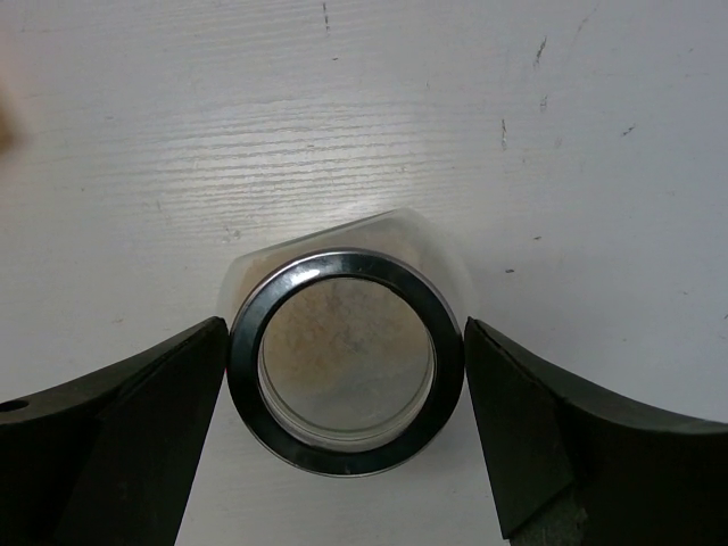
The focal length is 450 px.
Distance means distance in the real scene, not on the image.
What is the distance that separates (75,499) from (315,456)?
0.224 feet

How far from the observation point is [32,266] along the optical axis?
8.77 inches

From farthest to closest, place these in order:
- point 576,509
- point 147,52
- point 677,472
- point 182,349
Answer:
point 147,52 → point 182,349 → point 576,509 → point 677,472

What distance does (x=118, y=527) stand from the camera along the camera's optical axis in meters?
0.086

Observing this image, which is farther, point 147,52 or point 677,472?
point 147,52

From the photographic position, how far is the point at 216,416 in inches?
9.22

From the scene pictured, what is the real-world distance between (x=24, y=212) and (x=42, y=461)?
0.680 ft

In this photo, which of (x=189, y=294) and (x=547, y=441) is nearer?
(x=547, y=441)

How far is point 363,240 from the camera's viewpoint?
0.226m

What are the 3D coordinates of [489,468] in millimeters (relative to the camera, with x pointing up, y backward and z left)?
(-51, -121, -34)

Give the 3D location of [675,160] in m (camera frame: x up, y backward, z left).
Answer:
(0.061, -0.227, -0.160)

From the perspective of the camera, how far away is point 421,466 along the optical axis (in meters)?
0.240

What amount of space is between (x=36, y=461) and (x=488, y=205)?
8.15 inches

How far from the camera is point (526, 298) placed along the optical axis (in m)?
0.232

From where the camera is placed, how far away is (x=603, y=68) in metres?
0.221

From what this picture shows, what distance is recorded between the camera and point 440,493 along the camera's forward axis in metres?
0.242

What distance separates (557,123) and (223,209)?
174 mm
